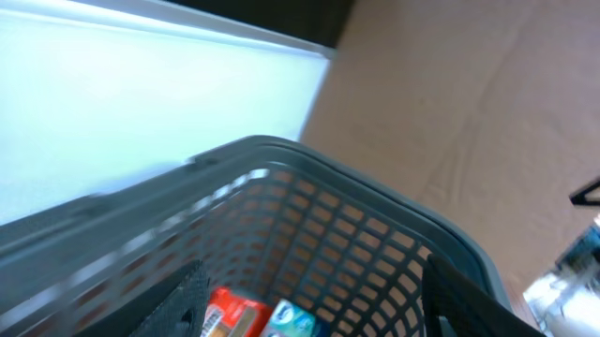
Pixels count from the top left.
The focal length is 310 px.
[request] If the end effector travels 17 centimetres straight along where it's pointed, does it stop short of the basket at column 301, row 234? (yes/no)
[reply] Yes.
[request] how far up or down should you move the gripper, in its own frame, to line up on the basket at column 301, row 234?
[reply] Down 19.3 centimetres.
